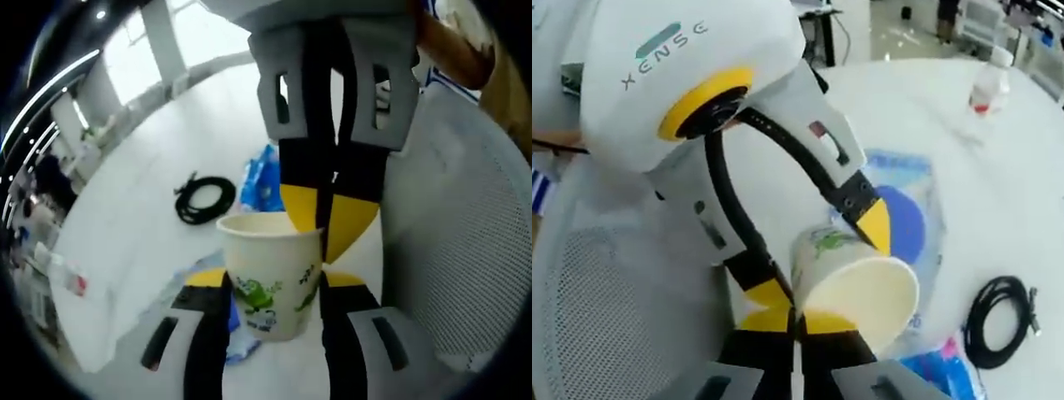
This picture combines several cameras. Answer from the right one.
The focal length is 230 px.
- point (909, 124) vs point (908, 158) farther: Point (909, 124)
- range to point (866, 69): 45.8 cm
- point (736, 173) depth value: 32.5 cm
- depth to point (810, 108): 10.1 cm
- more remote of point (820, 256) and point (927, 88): Point (927, 88)
